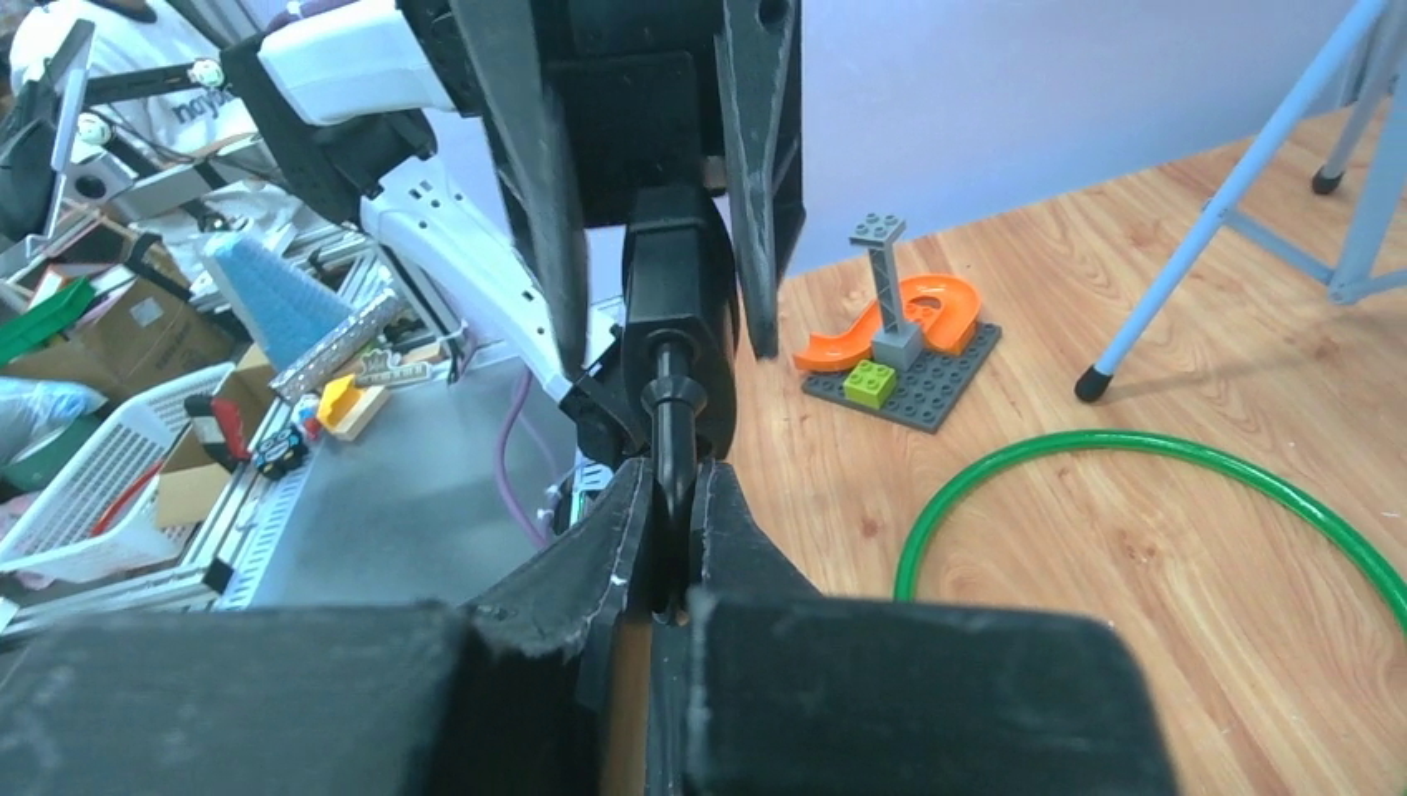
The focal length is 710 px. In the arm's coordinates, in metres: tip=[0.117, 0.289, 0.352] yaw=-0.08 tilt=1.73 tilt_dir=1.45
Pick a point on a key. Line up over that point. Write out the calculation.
Key: at (669, 417)
Going straight down, the gripper lands at: (667, 479)
Error right in the picture ≈ 0.006 m
Error up in the picture ≈ 0.002 m
Picture right, in the arm's axes = (cos(yaw), sin(yaw)) = (cos(-0.08), sin(-0.08)) = (0.997, -0.080)
Picture up, in the arm's axes = (-sin(yaw), cos(yaw)) = (0.080, 0.997)
Move = error right · picture right + error up · picture up = 0.006 · (0.997, -0.080) + 0.002 · (0.080, 0.997) = (0.006, 0.002) m
Goal = tip + move = (0.117, 0.289) + (0.006, 0.002) = (0.123, 0.291) m
Length of the move = √(0.006² + 0.002²) = 0.006 m
Lined up before the move (within 0.02 m)? 0.006 < 0.02, so yes
